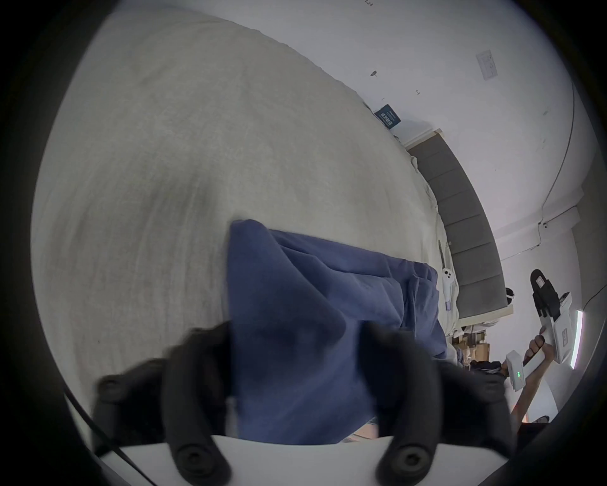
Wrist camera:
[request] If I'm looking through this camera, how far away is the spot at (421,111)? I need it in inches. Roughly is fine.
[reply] 32 inches
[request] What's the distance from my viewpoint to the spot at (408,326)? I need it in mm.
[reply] 219 millimetres
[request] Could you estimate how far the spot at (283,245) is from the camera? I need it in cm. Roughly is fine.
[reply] 14 centimetres
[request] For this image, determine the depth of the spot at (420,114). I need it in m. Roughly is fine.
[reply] 0.82 metres
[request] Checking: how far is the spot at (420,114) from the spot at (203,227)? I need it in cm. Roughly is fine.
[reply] 140 centimetres
